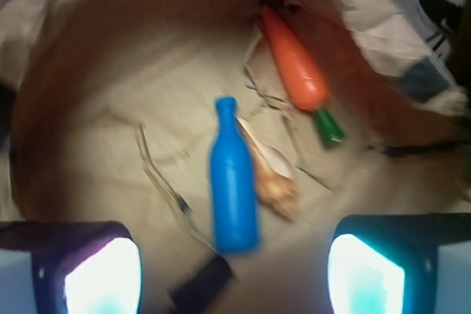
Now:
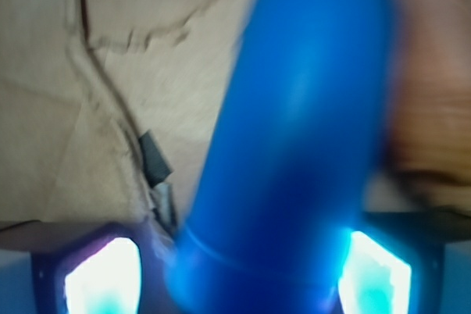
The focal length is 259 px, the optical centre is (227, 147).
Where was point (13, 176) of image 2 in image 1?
[118, 217]
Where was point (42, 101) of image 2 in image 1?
[130, 185]
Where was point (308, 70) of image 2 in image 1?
[226, 169]
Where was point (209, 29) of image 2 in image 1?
[194, 152]
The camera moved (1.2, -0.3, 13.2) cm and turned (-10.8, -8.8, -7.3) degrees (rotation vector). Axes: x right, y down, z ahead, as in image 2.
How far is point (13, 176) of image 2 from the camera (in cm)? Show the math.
Match in image 1: (118, 217)
Lens distortion: too large to triangulate
Estimated depth: about 7.7 cm
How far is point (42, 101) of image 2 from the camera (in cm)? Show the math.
Match in image 1: (130, 185)
Lens distortion: too large to triangulate
Estimated depth: about 7.6 cm
